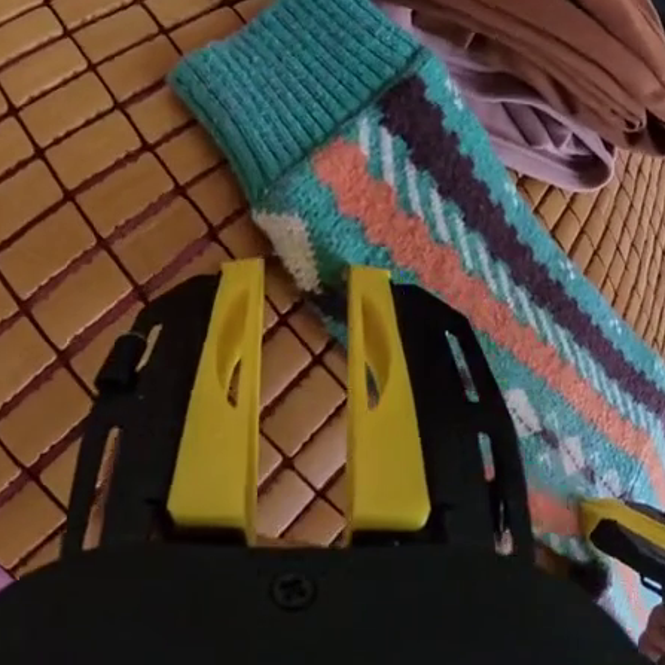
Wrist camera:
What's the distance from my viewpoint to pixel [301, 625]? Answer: 4.8 centimeters
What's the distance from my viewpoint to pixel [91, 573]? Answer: 5.0 centimeters
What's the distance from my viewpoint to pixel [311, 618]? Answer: 4.9 centimeters
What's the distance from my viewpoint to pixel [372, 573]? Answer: 5.4 centimeters
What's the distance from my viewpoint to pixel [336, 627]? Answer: 4.8 centimeters
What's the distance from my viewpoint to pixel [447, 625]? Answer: 4.8 centimeters
